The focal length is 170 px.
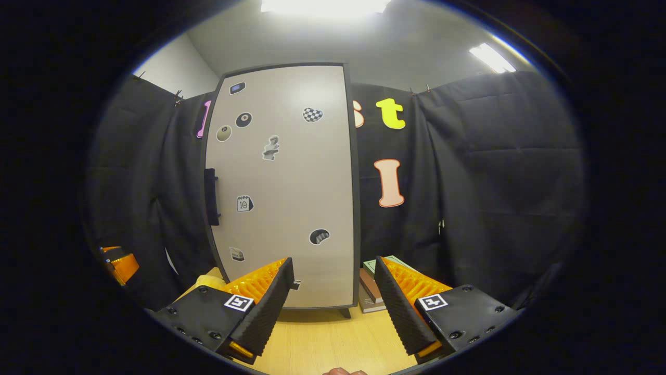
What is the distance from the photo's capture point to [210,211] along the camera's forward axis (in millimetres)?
303

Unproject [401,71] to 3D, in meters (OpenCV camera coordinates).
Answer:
(0.653, -1.311, 1.105)

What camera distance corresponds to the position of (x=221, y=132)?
1.062 feet

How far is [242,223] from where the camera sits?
13.36 inches

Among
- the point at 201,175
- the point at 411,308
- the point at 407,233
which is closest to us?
the point at 411,308

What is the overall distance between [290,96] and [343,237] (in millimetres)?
402

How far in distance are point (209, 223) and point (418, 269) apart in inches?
49.24

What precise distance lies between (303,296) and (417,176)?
40.58 inches

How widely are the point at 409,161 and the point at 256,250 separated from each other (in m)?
1.09

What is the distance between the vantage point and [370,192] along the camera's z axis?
43.78 inches

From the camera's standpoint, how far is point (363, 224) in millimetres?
1102

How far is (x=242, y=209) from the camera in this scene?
33.9cm

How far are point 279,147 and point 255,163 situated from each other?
0.07m

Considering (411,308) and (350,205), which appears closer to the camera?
(411,308)

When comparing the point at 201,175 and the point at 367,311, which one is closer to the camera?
the point at 201,175

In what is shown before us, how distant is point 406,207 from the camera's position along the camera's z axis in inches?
41.26

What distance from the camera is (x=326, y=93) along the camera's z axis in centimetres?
34.0

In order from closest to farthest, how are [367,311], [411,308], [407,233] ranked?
[411,308] < [367,311] < [407,233]

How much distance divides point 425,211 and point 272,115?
106.0 cm

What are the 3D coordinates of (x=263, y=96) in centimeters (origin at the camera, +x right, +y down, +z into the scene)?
(-17.9, -27.1, 32.8)

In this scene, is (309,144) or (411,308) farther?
(309,144)

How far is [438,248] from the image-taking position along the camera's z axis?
0.96 meters

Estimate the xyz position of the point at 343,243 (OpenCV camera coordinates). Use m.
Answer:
(0.021, 0.136, 0.370)
